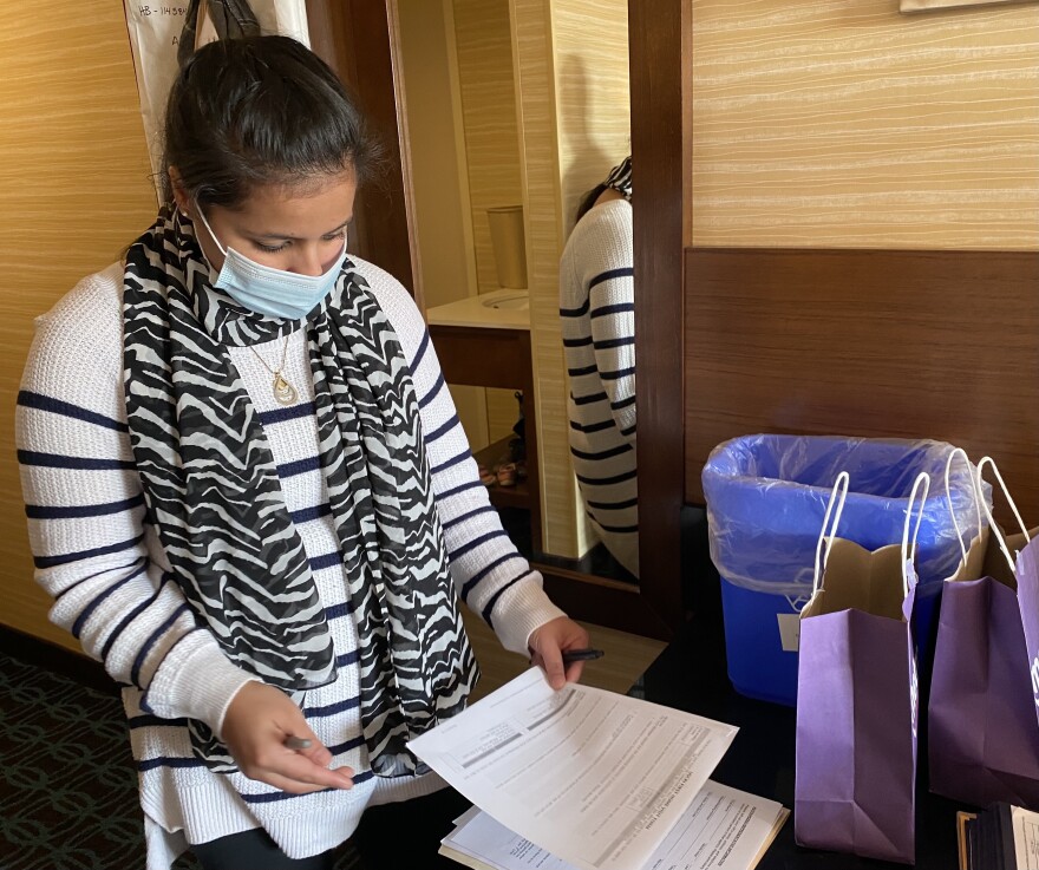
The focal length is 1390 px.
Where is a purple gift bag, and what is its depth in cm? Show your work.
Pixel: (857, 697)
Opposite edges: (847, 481), (854, 852)
Apparent size = sqrt((854 - 847)^2 + (852 - 481)^2) = 371 px
Actual size ≈ 36.0 cm
Depth = focal length * actual size / apparent size = 1390 * 36.0 / 371 = 134.9 cm
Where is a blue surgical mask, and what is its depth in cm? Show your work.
Pixel: (272, 282)
Opposite edges: (210, 268), (326, 295)
Apparent size = sqrt((326 - 210)^2 + (295 - 268)^2) = 119 px
Actual size ≈ 12.7 cm
Depth = focal length * actual size / apparent size = 1390 * 12.7 / 119 = 148.3 cm
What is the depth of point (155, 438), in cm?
145.0
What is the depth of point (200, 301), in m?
1.481
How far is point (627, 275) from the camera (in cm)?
177.2
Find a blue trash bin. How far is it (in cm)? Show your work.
Pixel: (790, 527)
Opposite edges: (721, 600), (948, 444)
Apparent size = sqrt((948 - 721)^2 + (600 - 444)^2) = 275 px
Actual size ≈ 30.8 cm
Depth = focal length * actual size / apparent size = 1390 * 30.8 / 275 = 155.7 cm
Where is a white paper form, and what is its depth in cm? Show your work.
Pixel: (576, 767)
Opposite edges: (409, 744), (704, 782)
Apparent size = sqrt((704 - 409)^2 + (782 - 744)^2) = 297 px
Actual size ≈ 30.9 cm
Depth = focal length * actual size / apparent size = 1390 * 30.9 / 297 = 144.6 cm
